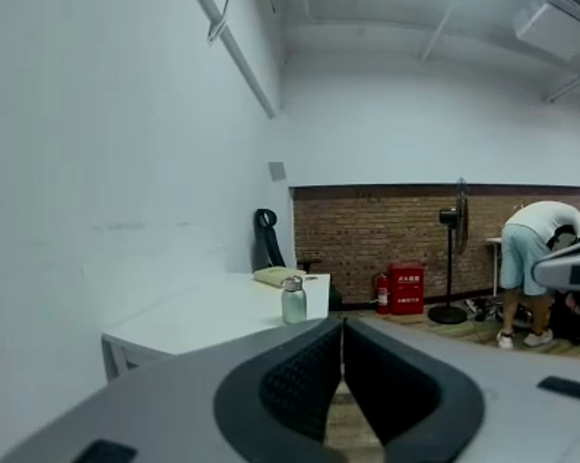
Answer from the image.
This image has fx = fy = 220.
The cup at (295, 298) sits 2.1 ft from the camera.
In this image, the depth of the point at (514, 295) is roughly 3.8 ft.
The straight-line distance between the point at (449, 120) and the cup at (295, 298) is 9.0 ft.
The point at (494, 145) and the point at (529, 64) are 5.0 ft apart.
In this image, the depth of the point at (379, 294) is roughly 7.6 ft.
